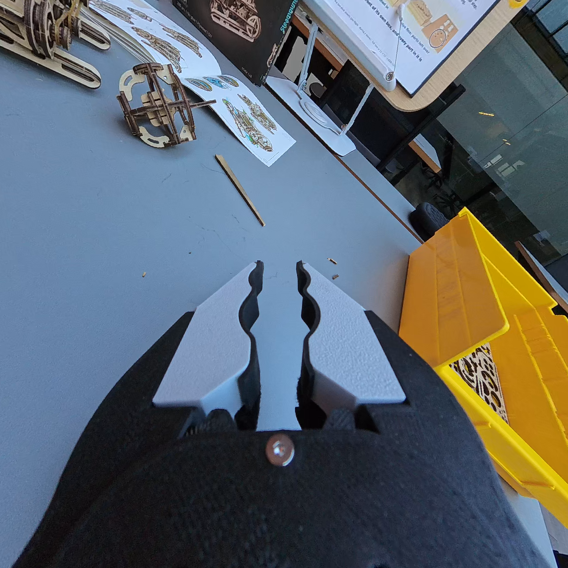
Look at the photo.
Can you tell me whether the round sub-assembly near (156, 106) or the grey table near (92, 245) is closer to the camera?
the grey table
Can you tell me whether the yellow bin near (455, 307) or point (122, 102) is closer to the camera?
point (122, 102)
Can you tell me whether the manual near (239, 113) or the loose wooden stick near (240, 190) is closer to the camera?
the loose wooden stick
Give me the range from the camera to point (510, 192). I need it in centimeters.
328.7 cm
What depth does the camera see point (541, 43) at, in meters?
2.553 m
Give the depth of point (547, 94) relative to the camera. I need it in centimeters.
270.6 cm
